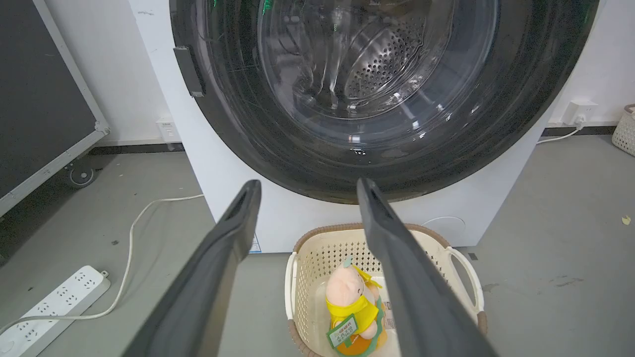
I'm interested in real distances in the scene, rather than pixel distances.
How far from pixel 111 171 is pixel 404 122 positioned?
115.7 centimetres

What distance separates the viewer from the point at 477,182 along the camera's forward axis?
446 millimetres

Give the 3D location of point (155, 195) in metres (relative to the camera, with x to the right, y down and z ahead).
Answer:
(-0.560, 0.079, 0.848)

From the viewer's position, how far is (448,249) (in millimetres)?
435

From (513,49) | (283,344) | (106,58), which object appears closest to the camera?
(513,49)

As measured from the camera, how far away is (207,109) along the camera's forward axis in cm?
32.7

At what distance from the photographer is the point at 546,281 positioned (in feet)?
1.71

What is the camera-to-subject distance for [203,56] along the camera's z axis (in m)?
0.29

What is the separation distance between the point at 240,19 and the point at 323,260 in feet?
1.48

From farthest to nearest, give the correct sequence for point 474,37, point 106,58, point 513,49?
point 106,58 > point 474,37 > point 513,49

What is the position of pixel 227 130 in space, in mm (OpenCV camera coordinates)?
(-124, -60, 345)

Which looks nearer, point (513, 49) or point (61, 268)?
point (513, 49)

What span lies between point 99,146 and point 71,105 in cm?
31.1

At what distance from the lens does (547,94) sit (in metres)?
0.29

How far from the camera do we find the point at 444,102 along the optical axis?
368 mm

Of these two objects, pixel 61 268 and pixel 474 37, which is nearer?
pixel 474 37

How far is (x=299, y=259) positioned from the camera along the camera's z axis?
458 mm

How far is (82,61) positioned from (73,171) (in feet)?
1.32

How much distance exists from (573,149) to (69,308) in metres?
1.66

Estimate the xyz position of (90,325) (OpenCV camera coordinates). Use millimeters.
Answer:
(-493, 337, 508)

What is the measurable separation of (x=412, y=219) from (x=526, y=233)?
389 millimetres

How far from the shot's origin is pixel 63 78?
2.501 ft
